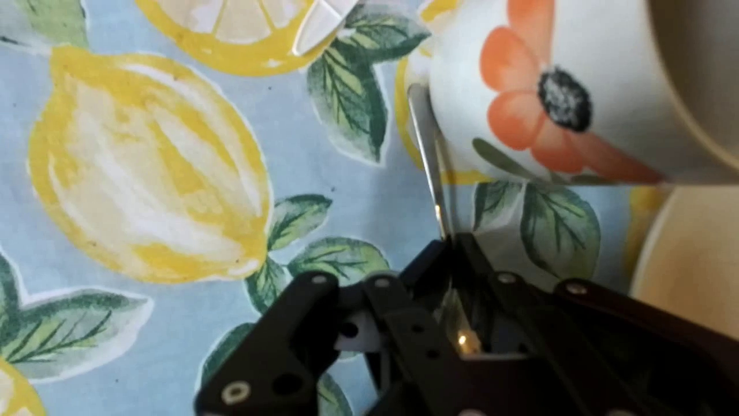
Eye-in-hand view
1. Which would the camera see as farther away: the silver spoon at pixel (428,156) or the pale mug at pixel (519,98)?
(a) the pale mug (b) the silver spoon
(b) the silver spoon
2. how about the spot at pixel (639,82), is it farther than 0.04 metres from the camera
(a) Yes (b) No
(a) Yes
